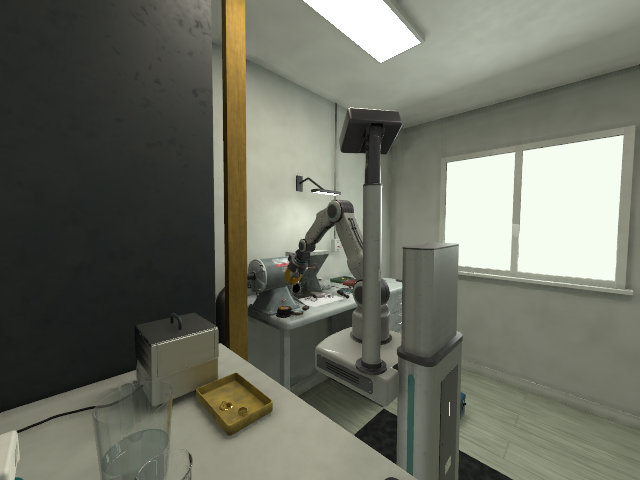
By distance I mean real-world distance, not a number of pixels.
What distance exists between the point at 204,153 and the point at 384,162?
7.670ft

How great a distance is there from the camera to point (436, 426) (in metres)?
0.730

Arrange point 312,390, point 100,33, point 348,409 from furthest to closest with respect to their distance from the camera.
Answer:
1. point 312,390
2. point 348,409
3. point 100,33

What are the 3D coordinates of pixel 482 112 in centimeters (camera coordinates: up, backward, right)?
(115.0, -241.2, 146.6)

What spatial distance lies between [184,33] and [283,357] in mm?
1414

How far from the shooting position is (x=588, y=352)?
1980 mm

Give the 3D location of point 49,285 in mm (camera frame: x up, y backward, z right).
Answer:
(-121, -712, -720)

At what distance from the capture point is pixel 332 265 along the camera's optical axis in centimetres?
240.9

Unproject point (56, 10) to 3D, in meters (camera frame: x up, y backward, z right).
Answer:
(0.602, -0.701, -0.691)

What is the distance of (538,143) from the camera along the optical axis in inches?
83.38

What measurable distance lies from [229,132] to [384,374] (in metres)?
1.061

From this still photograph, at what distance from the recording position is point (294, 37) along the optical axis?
1.535 metres

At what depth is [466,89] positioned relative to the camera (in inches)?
82.76

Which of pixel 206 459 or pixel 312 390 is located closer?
pixel 206 459

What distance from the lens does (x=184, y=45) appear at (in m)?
0.922

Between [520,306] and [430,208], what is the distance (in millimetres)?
1162

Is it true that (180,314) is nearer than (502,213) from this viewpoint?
Yes

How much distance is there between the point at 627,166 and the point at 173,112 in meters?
2.714

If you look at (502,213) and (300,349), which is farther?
(502,213)

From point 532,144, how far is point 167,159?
2.591 m

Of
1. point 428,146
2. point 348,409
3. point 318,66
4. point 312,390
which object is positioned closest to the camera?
point 318,66

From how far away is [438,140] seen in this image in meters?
2.690

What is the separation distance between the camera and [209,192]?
1.003m
